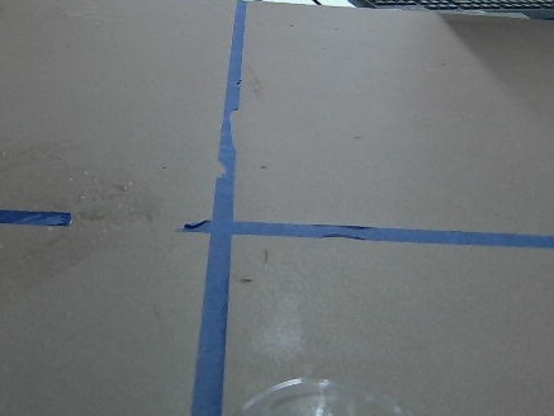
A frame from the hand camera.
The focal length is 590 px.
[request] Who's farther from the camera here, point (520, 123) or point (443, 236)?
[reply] point (520, 123)
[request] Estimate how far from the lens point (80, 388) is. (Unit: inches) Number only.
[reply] 7.8
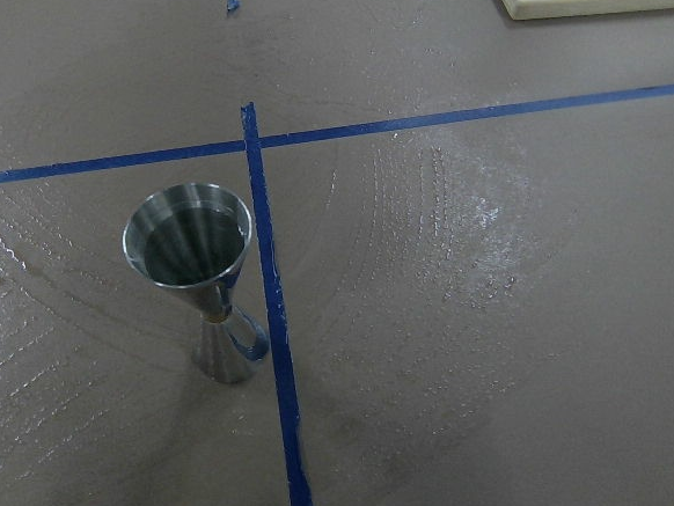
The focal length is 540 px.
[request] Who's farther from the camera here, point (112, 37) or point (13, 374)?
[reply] point (112, 37)
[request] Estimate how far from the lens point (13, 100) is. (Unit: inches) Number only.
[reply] 15.9
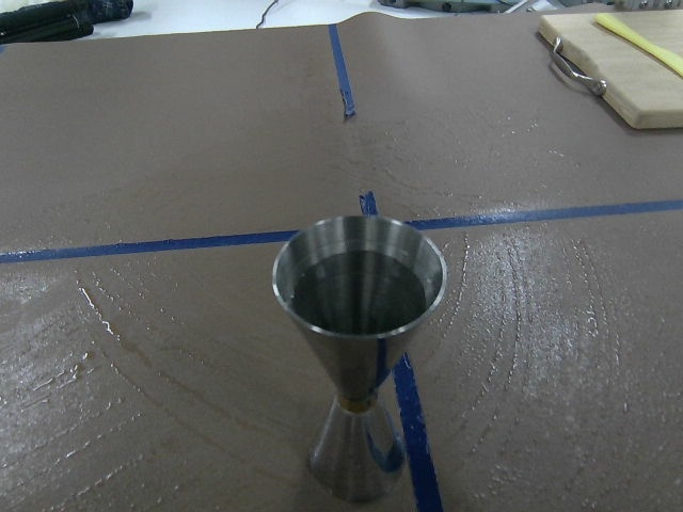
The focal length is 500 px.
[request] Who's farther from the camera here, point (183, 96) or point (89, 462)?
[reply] point (183, 96)
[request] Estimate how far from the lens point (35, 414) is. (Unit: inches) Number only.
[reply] 9.3
